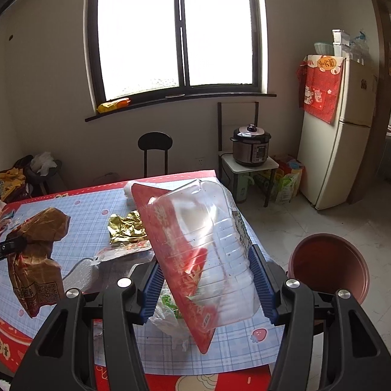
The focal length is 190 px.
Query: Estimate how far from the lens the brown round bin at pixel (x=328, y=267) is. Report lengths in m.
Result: 0.449 m.
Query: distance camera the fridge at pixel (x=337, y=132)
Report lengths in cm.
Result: 101.3 cm.
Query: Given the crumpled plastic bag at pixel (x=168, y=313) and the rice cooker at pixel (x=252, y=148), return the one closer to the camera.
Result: The crumpled plastic bag.
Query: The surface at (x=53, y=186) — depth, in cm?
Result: 125.4 cm.
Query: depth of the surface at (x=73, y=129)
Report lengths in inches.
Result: 45.8 in.
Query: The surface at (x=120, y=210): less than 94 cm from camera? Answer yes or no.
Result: Yes.
